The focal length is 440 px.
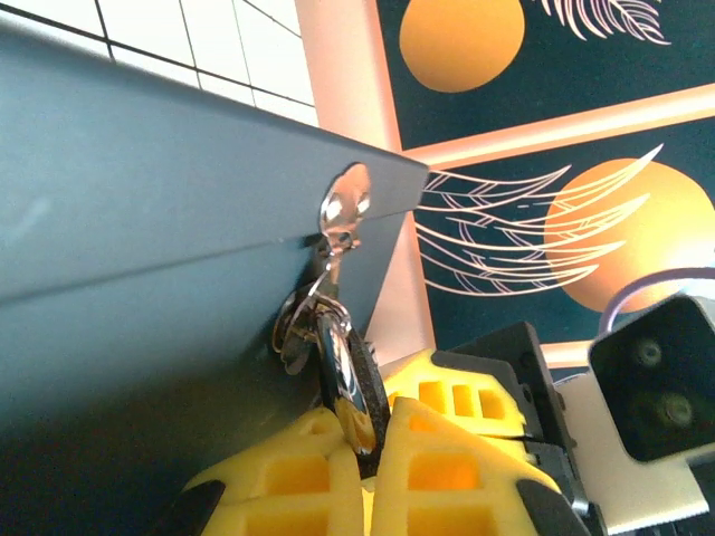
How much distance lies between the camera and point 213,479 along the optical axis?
64mm

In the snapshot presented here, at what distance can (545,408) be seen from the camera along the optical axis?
162mm

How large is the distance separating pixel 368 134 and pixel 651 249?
46.0cm

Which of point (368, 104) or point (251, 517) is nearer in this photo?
point (251, 517)

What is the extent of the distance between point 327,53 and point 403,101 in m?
0.142

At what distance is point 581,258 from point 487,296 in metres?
0.152

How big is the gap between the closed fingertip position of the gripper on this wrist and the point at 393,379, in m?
0.036

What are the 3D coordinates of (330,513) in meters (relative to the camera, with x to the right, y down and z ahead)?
(-0.003, 0.032, 0.058)

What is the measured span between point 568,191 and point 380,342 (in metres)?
0.392

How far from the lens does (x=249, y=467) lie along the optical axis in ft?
0.221

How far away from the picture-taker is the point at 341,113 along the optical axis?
2.323 ft

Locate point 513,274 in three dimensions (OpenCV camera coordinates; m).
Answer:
(0.253, 0.006, 0.706)

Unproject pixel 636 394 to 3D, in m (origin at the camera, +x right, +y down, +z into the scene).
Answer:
(0.091, 0.040, 0.141)

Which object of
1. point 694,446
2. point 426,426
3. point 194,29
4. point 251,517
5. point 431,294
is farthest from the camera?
point 431,294

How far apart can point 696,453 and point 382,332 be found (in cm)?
66.6

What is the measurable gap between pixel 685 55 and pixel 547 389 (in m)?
0.643

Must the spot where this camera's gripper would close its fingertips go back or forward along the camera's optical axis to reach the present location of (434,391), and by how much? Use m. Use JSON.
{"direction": "forward", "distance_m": 0.043}

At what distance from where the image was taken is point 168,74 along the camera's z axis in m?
0.357

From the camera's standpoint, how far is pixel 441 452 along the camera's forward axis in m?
0.072

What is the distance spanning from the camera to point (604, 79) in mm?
612

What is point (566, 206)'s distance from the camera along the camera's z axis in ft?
2.171

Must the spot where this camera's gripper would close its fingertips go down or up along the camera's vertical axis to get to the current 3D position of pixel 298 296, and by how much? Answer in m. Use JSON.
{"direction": "up", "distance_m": 0.029}

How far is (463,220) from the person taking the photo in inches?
27.96

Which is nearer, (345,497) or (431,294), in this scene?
(345,497)

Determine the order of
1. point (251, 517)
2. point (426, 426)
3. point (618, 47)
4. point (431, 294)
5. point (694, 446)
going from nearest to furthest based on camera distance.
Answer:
1. point (251, 517)
2. point (426, 426)
3. point (694, 446)
4. point (618, 47)
5. point (431, 294)

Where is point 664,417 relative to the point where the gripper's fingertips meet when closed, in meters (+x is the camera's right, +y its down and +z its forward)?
(0.092, 0.010, 0.039)
